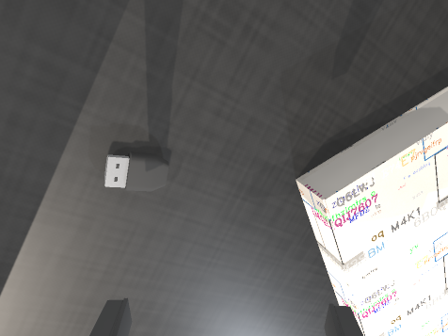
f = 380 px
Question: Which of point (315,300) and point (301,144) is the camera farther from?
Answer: point (315,300)

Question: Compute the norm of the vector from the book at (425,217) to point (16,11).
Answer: approx. 0.232 m

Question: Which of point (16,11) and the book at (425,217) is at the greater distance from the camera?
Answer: the book at (425,217)

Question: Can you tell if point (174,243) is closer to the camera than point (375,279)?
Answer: yep

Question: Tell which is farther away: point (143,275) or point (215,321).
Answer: point (215,321)

